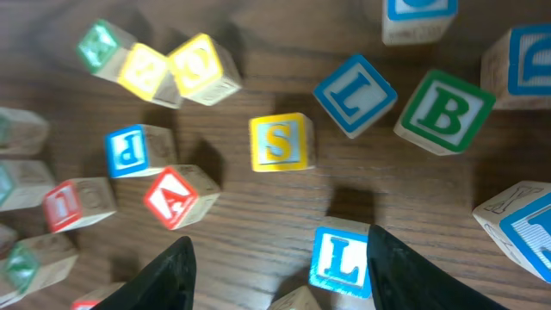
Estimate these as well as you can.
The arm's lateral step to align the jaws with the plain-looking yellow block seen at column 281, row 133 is 5 mm to the right.
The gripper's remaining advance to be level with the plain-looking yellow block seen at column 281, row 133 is 69 mm.
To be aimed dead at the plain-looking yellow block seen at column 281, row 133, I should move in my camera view up.
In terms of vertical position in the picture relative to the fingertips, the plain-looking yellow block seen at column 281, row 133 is further up.
